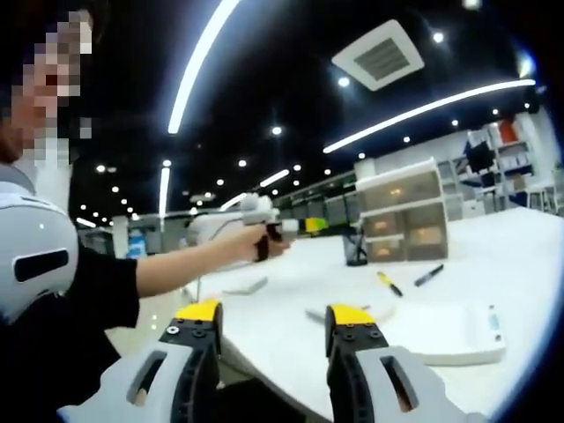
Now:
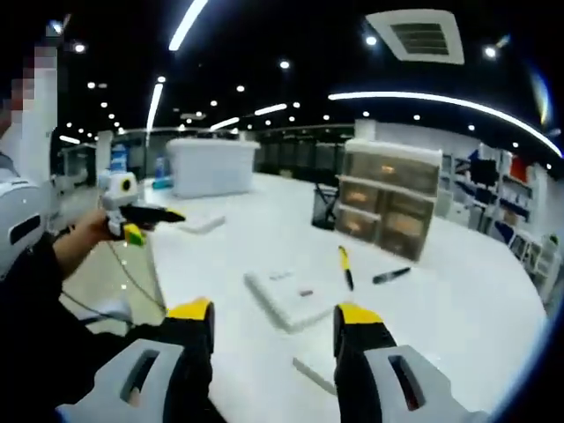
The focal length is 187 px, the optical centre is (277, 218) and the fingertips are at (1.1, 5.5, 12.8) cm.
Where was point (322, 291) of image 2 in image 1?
[376, 304]
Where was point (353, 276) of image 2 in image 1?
[398, 287]
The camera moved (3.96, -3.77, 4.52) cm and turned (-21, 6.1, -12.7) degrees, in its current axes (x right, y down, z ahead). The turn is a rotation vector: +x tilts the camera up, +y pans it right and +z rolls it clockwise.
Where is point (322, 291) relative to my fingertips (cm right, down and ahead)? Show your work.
Match in image 1: (376, 304)
Lens distortion: too large to triangulate
Estimated depth ~ 23.2 cm
Right of the camera ~ 6.0 cm
Down from the camera ~ 9.8 cm
Offset = (right, down, depth) - fingertips = (6.0, 9.8, 23.2) - (1.1, 5.5, 12.8) = (4.9, 4.3, 10.4) cm
Is that point where the fingertips would close? no
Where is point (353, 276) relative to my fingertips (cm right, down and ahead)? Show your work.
Match in image 1: (398, 287)
Lens distortion: too large to triangulate
Estimated depth ~ 27.8 cm
Right of the camera ~ 12.4 cm
Down from the camera ~ 9.6 cm
Offset = (right, down, depth) - fingertips = (12.4, 9.6, 27.8) - (1.1, 5.5, 12.8) = (11.3, 4.1, 15.0) cm
Is that point where the fingertips would close? no
